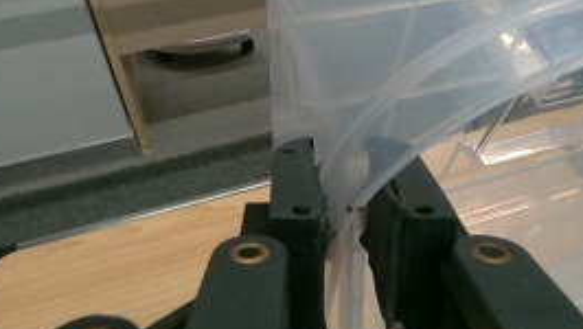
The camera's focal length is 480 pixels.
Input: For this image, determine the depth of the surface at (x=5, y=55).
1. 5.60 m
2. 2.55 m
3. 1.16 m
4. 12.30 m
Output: 3. 1.16 m
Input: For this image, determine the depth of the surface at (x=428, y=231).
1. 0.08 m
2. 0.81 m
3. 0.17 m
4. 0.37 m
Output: 1. 0.08 m
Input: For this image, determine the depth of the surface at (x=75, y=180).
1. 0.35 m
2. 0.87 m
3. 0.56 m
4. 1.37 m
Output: 4. 1.37 m
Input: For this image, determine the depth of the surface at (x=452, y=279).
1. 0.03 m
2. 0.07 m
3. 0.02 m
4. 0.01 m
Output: 2. 0.07 m
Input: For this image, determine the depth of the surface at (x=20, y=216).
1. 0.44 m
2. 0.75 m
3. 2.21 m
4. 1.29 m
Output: 4. 1.29 m
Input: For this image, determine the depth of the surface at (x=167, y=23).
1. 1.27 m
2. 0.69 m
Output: 1. 1.27 m
